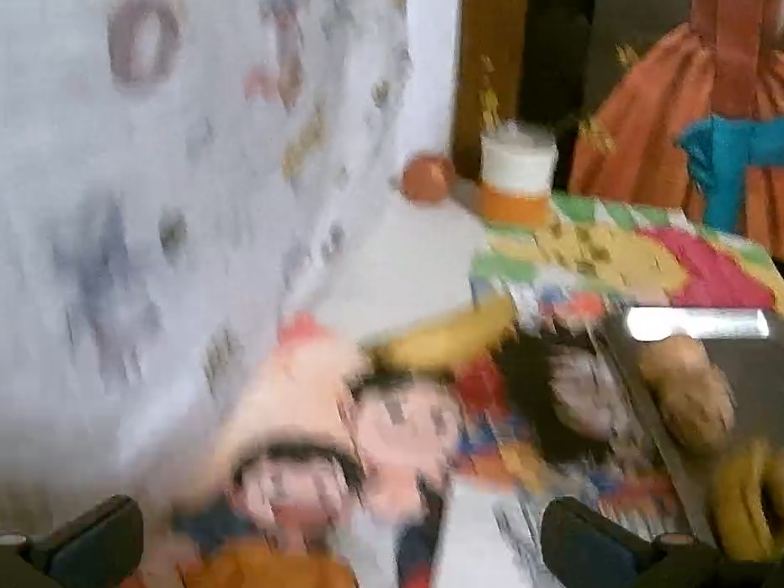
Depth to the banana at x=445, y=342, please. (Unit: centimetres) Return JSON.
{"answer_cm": 42.8}

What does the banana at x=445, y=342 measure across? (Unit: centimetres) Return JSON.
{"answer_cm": 3.6}

